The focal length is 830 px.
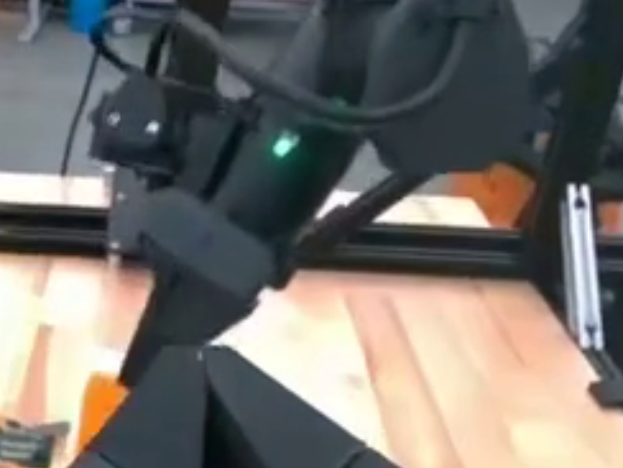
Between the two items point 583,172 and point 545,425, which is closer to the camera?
point 545,425

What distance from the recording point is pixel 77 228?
0.817m

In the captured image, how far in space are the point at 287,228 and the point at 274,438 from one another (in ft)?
0.979

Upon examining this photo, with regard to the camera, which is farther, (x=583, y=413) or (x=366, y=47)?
(x=583, y=413)

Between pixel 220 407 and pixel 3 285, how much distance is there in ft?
2.281

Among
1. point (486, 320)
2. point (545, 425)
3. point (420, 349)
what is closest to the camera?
point (545, 425)

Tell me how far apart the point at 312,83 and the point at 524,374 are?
1.483 feet

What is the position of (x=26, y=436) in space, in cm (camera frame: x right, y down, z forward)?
(-17.0, 12.2, 47.2)

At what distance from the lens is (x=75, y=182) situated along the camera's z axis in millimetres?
924

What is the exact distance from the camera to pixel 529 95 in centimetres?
32.8

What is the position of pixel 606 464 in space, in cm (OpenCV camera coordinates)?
(20.7, 16.7, 65.4)

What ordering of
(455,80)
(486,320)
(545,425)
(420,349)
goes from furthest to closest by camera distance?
(486,320), (420,349), (545,425), (455,80)

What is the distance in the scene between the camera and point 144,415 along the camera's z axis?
81 mm

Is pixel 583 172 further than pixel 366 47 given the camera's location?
Yes

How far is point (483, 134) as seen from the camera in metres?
0.324

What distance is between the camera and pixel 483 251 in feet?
2.922

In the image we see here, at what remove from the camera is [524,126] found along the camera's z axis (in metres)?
0.329

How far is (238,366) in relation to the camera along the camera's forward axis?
0.098 m

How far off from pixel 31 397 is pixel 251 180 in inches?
13.00

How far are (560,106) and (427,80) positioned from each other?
51.6 centimetres

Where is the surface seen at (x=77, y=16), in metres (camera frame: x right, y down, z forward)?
(-1.272, -1.191, 4.382)

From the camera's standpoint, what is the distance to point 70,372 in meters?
0.636

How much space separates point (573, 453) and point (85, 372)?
0.370 metres
